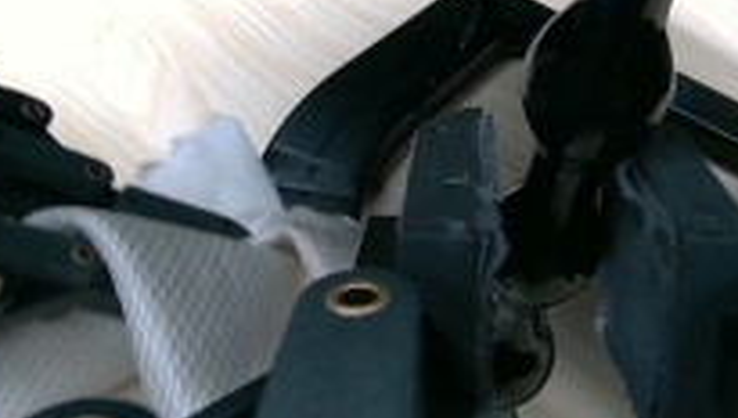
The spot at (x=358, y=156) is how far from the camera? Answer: 283 millimetres
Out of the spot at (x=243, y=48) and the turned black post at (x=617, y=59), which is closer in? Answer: the turned black post at (x=617, y=59)
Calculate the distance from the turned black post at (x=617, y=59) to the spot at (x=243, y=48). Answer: 274 millimetres
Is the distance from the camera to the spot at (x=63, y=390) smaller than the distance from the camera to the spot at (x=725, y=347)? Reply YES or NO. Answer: NO
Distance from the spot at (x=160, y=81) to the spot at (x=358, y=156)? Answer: 93 millimetres
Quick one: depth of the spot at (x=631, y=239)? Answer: 87 millimetres
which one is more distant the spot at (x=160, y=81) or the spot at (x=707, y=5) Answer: the spot at (x=707, y=5)
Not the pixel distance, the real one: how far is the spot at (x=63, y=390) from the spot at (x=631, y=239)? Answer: 170 millimetres
